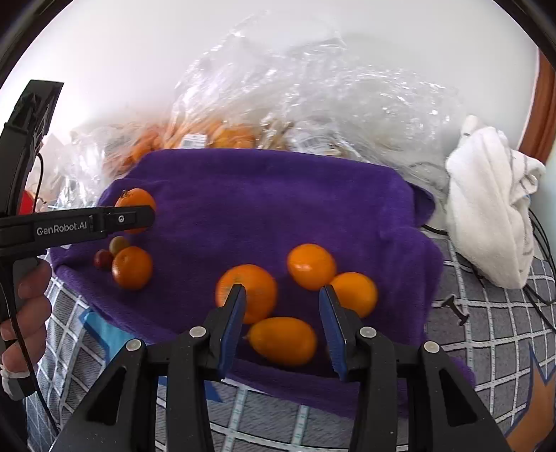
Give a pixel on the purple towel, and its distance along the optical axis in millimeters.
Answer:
(264, 192), 236 millimeters

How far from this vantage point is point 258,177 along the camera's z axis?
24.4 cm

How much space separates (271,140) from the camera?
10.21 inches

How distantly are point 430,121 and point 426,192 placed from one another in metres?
0.12

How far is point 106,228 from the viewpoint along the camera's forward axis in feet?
0.33

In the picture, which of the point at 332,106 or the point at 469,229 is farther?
the point at 332,106

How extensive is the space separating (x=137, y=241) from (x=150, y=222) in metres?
0.06

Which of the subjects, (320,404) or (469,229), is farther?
(469,229)

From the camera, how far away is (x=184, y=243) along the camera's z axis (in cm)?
19.8

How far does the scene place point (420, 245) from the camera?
0.13 metres

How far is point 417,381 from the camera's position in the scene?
0.05 m

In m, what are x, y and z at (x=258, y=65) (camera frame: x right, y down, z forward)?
(-0.029, -0.232, 0.254)

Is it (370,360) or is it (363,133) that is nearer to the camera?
(370,360)

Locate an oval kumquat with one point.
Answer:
(282, 340)

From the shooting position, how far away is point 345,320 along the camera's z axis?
0.264 feet

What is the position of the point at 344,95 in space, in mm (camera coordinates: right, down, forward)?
(87, -173, 243)

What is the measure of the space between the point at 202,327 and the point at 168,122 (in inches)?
14.46

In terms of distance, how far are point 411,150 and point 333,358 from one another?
291 mm

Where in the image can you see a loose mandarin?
[248,292]

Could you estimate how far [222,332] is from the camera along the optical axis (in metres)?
0.07

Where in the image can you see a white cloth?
(492, 206)
